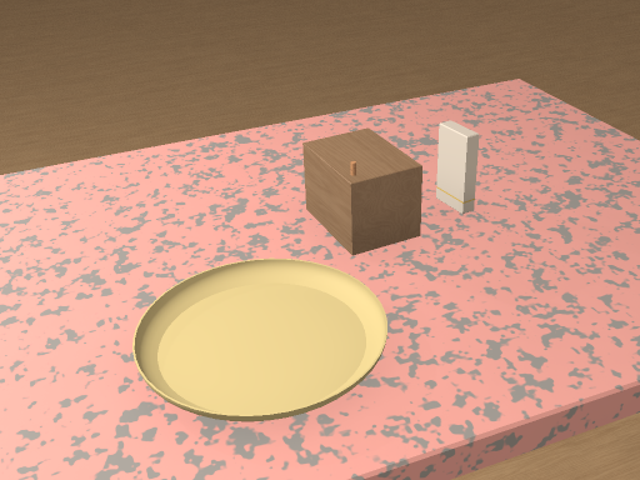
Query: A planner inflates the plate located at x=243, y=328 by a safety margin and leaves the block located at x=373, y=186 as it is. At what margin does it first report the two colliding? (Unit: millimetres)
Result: 45 mm
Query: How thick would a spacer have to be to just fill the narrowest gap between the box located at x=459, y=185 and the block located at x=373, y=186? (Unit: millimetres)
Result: 48 mm
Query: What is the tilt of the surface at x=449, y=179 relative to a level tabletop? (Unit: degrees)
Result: 90°
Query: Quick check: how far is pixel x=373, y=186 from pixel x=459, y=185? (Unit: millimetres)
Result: 104 mm
